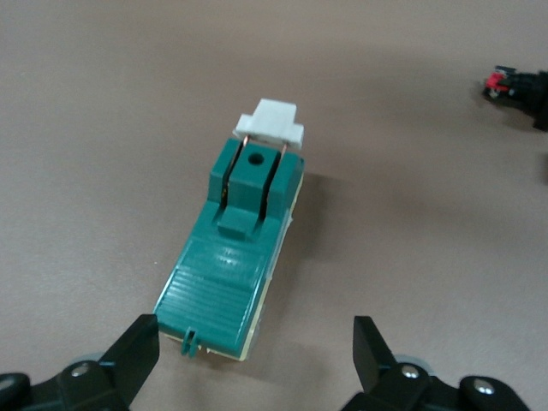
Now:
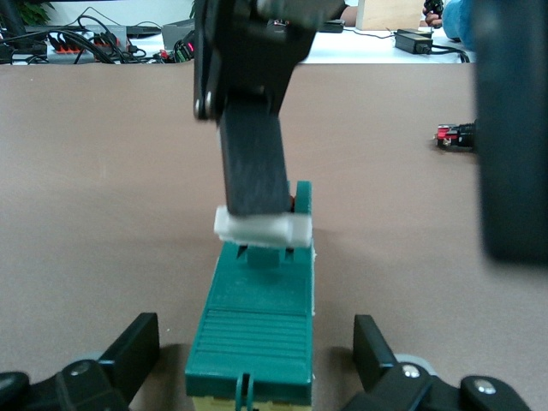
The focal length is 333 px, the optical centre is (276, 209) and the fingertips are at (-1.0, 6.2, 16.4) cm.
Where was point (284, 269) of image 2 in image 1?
[248, 241]
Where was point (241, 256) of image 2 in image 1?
[216, 219]
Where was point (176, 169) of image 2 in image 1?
[192, 85]
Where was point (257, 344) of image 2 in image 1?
[206, 308]
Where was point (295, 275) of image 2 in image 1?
[256, 249]
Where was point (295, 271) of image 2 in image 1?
[258, 244]
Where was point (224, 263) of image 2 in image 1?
[200, 226]
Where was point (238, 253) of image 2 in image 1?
[215, 216]
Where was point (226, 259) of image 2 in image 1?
[202, 222]
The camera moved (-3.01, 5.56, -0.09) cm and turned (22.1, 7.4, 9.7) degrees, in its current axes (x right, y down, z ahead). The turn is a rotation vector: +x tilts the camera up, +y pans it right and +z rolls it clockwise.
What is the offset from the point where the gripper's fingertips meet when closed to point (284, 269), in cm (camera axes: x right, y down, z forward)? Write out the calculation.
Same point in image 1: (248, 241)
Lens distortion: small
Without the rotation = (248, 241) rotated by (-22.1, -7.4, -9.7) degrees = (216, 394)
Shift in y = 394 - 269 = 125 px
Pixels from centre = 394 - 209 = 185 px
Depth = (focal length * move down - pixels from centre * move ahead) / shift = (333 * 5.56 - 185 * (-0.09)) / 125 = (1851.48 - (-16.65)) / 125 = 1868.13 / 125 = 14.9 cm
Right of the camera = (x - centre x) * depth / focal length = (284 - 276) * 14.9 / 333 = 0.4 cm
Down from the camera = (y - centre y) * depth / focal length = (269 - 209) * 14.9 / 333 = 2.7 cm
Offset = (right, down, depth) - fingertips = (0.4, 2.7, 14.9) - (-1.0, 6.2, 16.4) = (1.4, -3.5, -1.5) cm
Would closing now pinch that exact spot? no
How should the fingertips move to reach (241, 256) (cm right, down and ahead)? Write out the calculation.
Same point in image 1: (216, 219)
Lens distortion: small
Without the rotation = (216, 219) rotated by (-22.1, -7.4, -9.7) degrees = (176, 374)
Shift in y = 374 - 256 = 118 px
Pixels from centre = 374 - 209 = 165 px
Depth = (focal length * move down - pixels from centre * move ahead) / shift = (333 * 5.56 - 165 * (-0.09)) / 118 = (1851.48 - (-14.85)) / 118 = 1866.33 / 118 = 15.8 cm
Right of the camera = (x - centre x) * depth / focal length = (241 - 276) * 15.8 / 333 = -1.7 cm
Down from the camera = (y - centre y) * depth / focal length = (256 - 209) * 15.8 / 333 = 2.2 cm
Offset = (right, down, depth) - fingertips = (-1.7, 2.2, 15.8) - (-1.0, 6.2, 16.4) = (-0.7, -4.0, -0.6) cm
Would closing now pinch that exact spot? no
